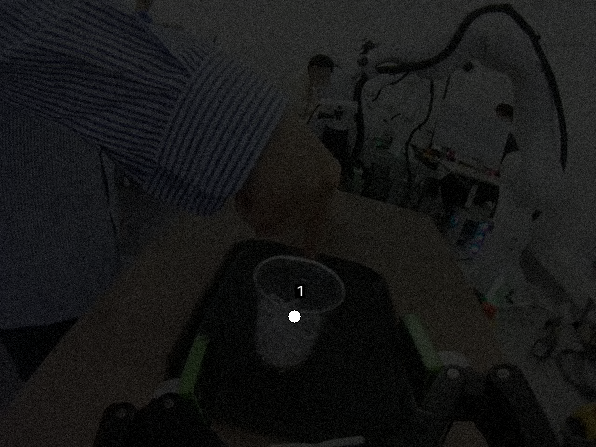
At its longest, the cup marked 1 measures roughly 4.9 inches.
